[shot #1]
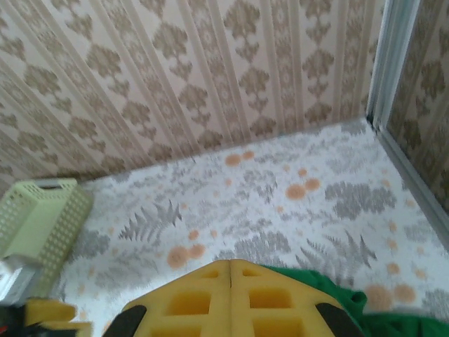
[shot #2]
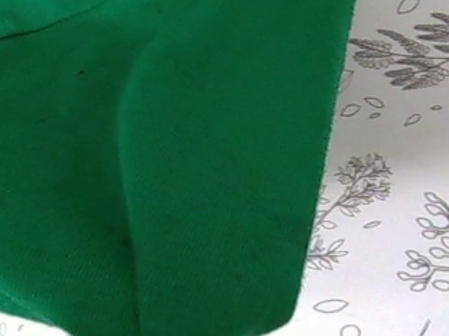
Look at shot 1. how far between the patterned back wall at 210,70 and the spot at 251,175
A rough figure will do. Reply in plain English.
The vector from the patterned back wall at 210,70 to the spot at 251,175 has a length of 251 mm.
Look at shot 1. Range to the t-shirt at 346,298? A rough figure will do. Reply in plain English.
The camera sees the t-shirt at 346,298 at a depth of 408 mm.
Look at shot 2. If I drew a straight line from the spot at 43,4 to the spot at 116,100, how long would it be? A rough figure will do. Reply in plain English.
Measured in 3D, the distance from the spot at 43,4 to the spot at 116,100 is 45 mm.
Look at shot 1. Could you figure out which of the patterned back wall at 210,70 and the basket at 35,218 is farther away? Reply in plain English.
Checking the patterned back wall at 210,70 against the basket at 35,218, the farther from the camera turns out to be the basket.
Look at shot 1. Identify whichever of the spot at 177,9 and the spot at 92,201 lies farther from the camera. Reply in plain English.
Comparing the spot at 92,201 and the spot at 177,9, the more distant object is the spot at 92,201.
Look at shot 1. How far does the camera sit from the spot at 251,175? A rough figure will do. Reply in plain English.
The spot at 251,175 appears at a camera distance of 645 mm.
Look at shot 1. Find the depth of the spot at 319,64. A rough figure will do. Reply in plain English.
The spot at 319,64 sits 588 mm from the camera.
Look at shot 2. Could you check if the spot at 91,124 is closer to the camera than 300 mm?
yes
